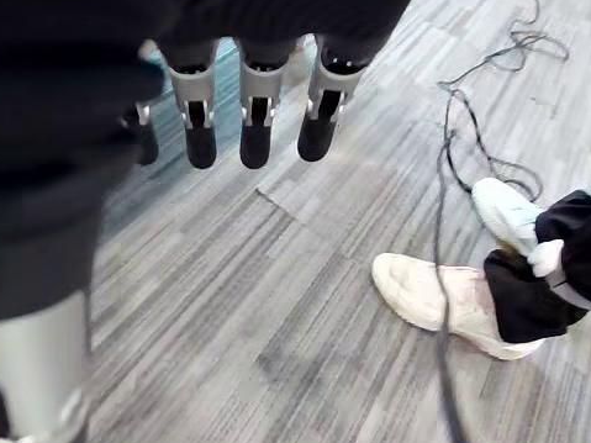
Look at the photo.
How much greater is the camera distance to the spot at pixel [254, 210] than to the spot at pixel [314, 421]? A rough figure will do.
about 16 centimeters

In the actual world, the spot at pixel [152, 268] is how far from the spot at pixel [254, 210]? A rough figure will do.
about 21 centimeters

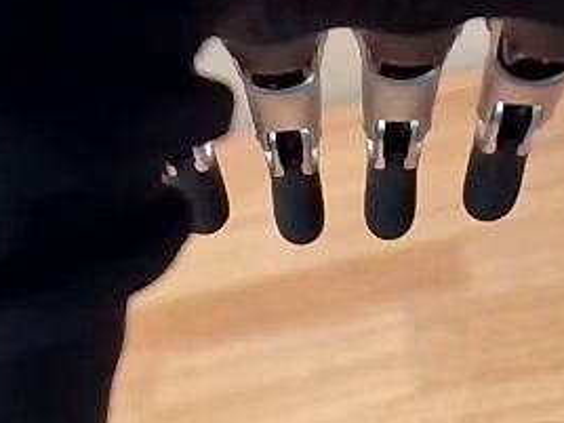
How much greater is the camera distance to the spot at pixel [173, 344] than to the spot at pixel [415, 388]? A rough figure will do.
about 5 centimeters

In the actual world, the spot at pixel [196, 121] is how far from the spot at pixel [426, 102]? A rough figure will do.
about 9 centimeters

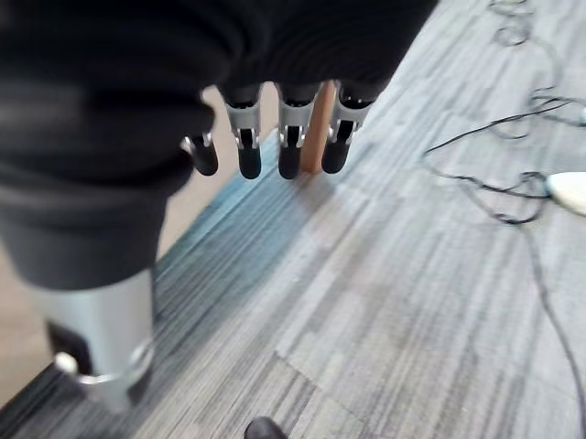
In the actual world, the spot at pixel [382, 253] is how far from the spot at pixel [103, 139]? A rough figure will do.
about 68 centimeters

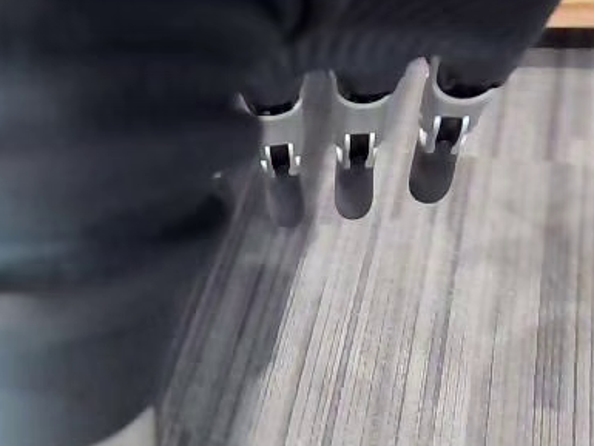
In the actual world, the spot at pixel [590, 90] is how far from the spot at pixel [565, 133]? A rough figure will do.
about 8 centimeters

